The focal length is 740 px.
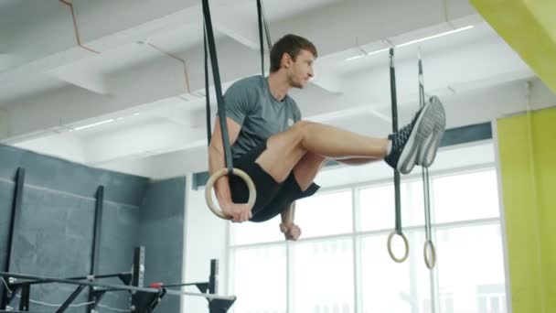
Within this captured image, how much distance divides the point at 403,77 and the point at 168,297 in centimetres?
422

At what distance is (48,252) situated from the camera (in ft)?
26.7

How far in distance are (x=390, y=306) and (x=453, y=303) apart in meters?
0.69

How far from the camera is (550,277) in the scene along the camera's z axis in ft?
21.1

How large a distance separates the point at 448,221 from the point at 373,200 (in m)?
0.99

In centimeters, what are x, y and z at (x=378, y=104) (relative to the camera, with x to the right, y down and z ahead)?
(91, -47, 677)

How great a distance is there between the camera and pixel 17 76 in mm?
5941

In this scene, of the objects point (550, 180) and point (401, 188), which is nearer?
point (550, 180)

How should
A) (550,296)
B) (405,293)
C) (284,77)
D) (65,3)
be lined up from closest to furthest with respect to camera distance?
(284,77)
(65,3)
(550,296)
(405,293)

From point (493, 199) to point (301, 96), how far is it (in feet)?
7.43

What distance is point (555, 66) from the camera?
4.20m

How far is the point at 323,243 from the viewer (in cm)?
867

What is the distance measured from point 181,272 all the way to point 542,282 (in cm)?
423

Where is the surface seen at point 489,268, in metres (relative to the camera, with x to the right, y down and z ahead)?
(2.12, 1.12, 7.44)

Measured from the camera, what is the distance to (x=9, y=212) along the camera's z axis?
25.8ft

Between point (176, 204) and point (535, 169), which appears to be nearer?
point (535, 169)

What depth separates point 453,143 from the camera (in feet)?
24.2

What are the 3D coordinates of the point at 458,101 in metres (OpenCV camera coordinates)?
(1.79, -0.55, 7.35)

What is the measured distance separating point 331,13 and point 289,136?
2731 millimetres

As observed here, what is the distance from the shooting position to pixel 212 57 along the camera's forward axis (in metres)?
2.90

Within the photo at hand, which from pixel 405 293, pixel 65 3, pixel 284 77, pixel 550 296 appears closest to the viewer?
pixel 284 77

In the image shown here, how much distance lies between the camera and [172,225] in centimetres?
911

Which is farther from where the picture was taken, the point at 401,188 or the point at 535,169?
the point at 401,188
